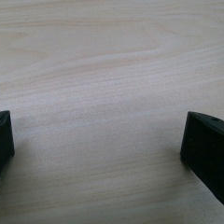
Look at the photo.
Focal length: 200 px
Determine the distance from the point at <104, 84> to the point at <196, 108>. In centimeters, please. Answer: Somewhere around 5.4 centimeters.
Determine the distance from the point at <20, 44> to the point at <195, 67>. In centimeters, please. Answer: Somewhere around 11.6 centimeters.
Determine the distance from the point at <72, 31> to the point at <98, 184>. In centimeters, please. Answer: Somewhere around 10.4 centimeters.
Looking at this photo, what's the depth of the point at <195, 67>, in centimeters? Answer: The camera is 13.7 centimeters from the point at <195, 67>.
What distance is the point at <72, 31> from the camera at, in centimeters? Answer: Maybe 14.1 centimeters.
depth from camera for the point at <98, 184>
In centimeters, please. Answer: I'd estimate 9.7 centimeters.
